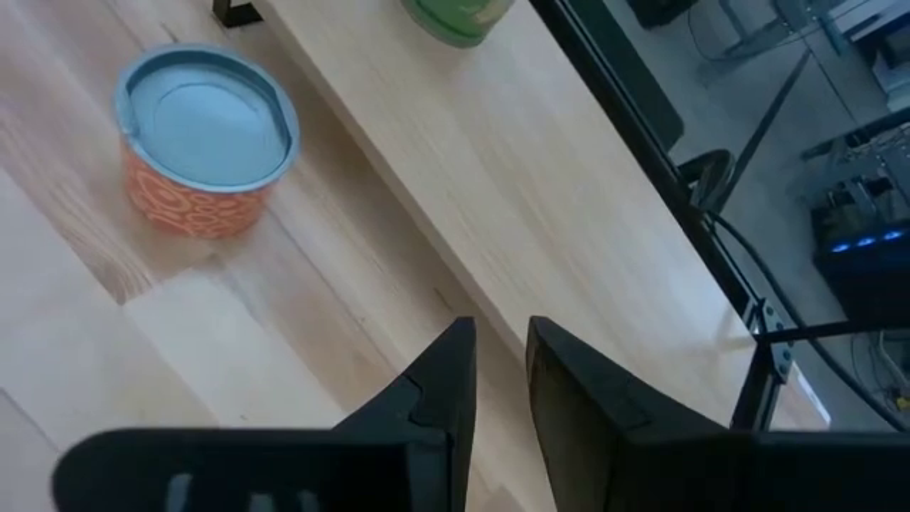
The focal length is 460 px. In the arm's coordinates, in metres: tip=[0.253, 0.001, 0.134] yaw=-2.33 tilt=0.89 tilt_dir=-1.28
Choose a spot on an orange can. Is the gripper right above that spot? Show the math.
Orange can: pixel (204, 137)
Spot straight below the gripper: (321, 390)
Offset right in the picture ~ -0.073 m
Offset up in the picture ~ 0.085 m
Picture right, in the arm's axes = (cos(yaw), sin(yaw)) = (cos(-2.33), sin(-2.33)) = (-0.688, -0.725)
Picture up, in the arm's axes = (-sin(yaw), cos(yaw)) = (0.725, -0.688)
Move = offset right * picture right + offset up * picture up = -0.073 * (-0.688, -0.725) + 0.085 * (0.725, -0.688) = (0.112, -0.006) m
Target = tip + move = (0.253, 0.001) + (0.112, -0.006) = (0.365, -0.005) m
Length of the move = sqrt(0.112**2 + (-0.006)**2) = 0.112 m
Lined up (within 0.02 m)? 0.112 >= 0.02, so no
